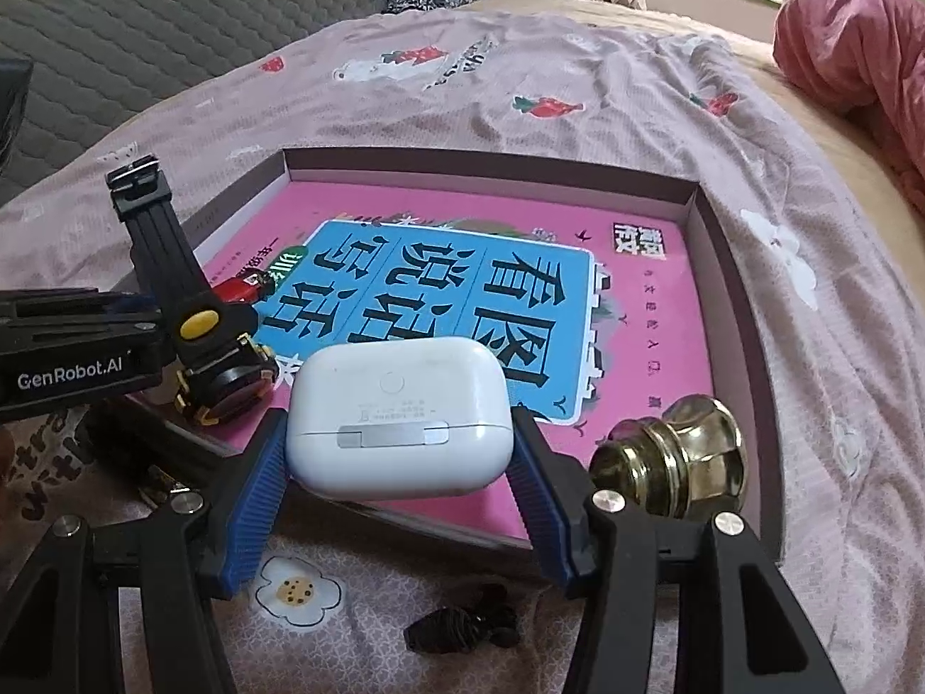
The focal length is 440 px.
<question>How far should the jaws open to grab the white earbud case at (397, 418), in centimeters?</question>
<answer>6</answer>
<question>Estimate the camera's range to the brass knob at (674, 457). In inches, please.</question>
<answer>3</answer>
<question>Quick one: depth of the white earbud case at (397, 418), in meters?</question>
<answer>0.10</answer>
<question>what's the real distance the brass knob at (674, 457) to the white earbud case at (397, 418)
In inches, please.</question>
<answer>3</answer>
